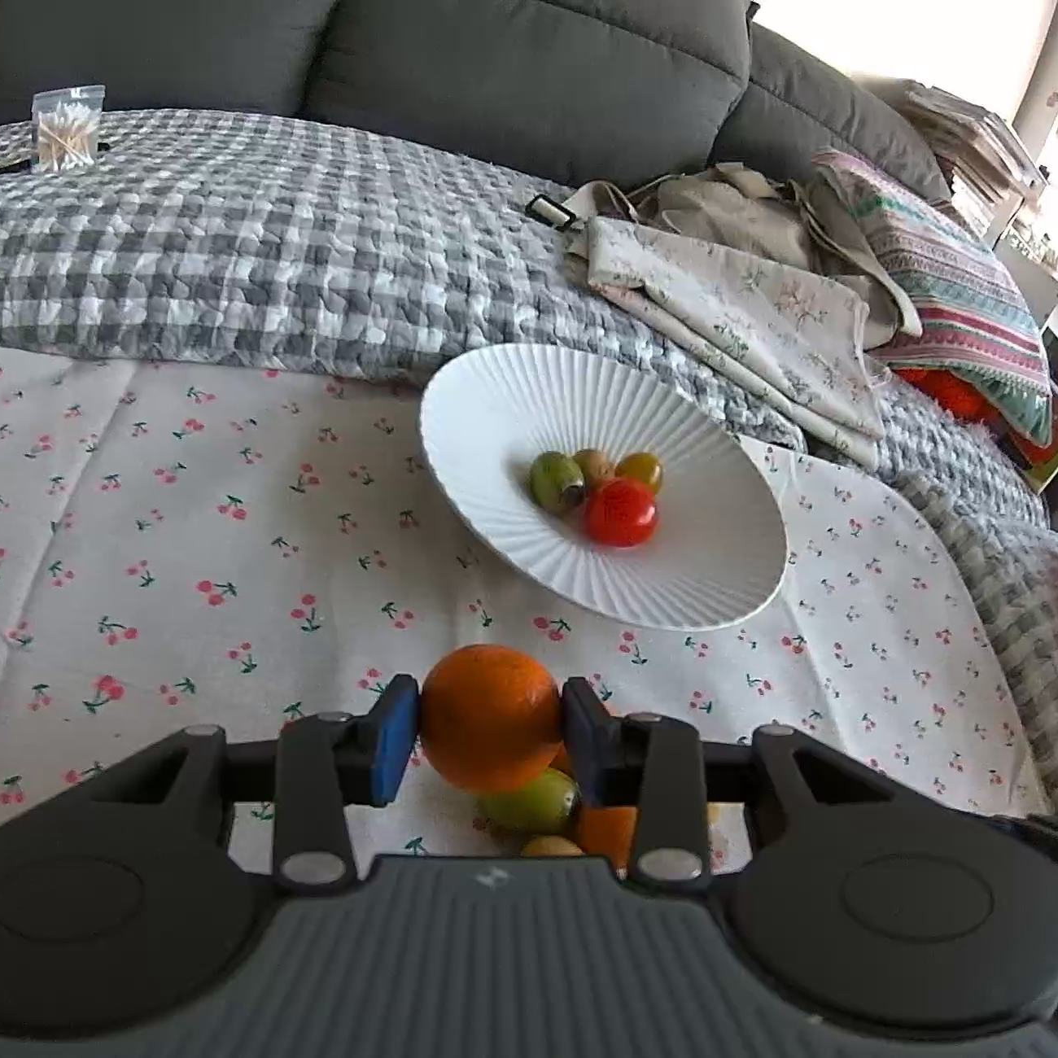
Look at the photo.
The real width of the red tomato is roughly 3.8 cm.
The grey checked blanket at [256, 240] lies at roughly 33.2 cm from the camera.
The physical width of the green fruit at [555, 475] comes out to 2.8 cm.
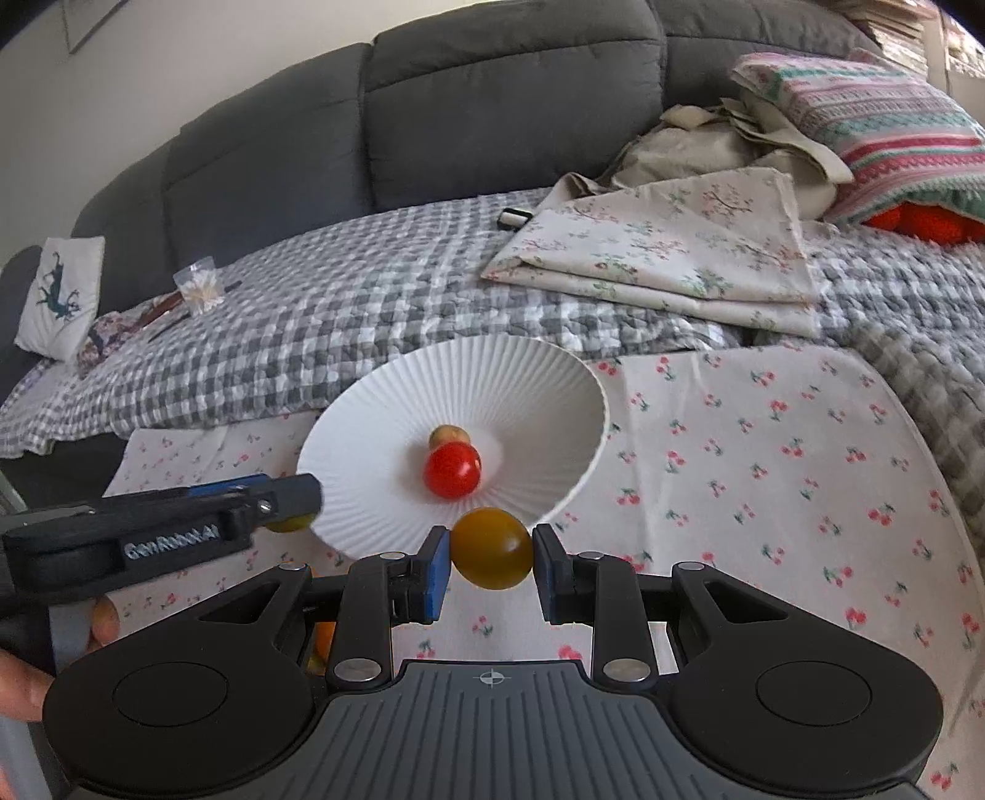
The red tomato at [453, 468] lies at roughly 28.9 cm from the camera.
